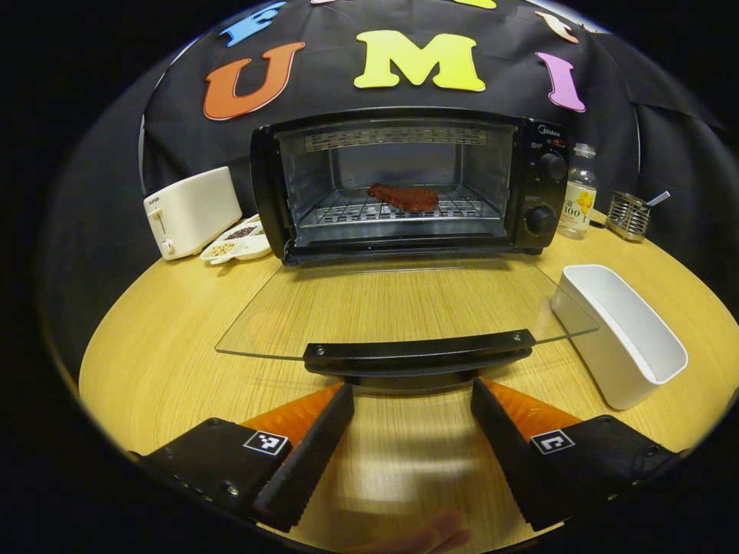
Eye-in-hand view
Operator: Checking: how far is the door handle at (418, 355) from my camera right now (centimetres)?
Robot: approximately 12.6 centimetres
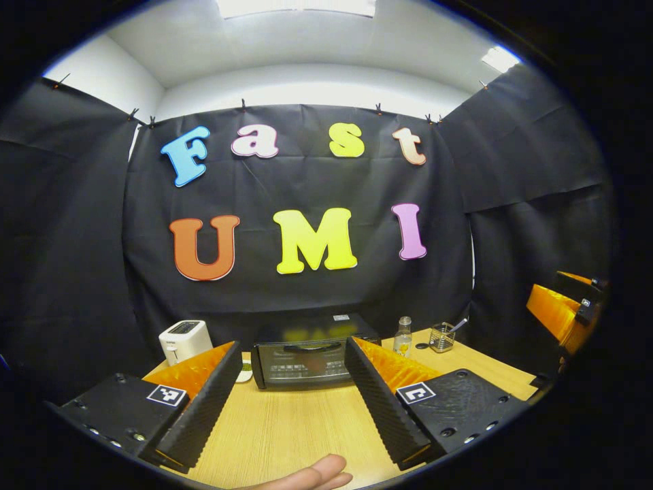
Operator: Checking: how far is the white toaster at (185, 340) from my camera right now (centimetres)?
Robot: approximately 48.4 centimetres
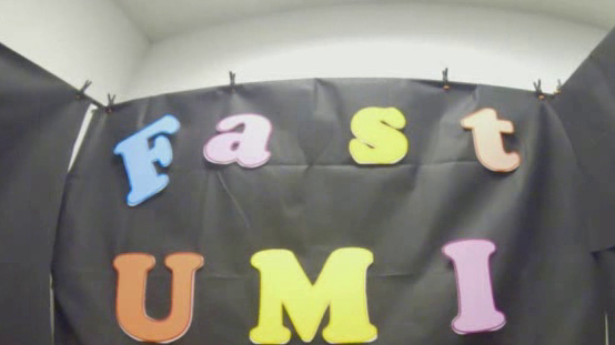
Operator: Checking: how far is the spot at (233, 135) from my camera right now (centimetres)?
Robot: approximately 124.8 centimetres
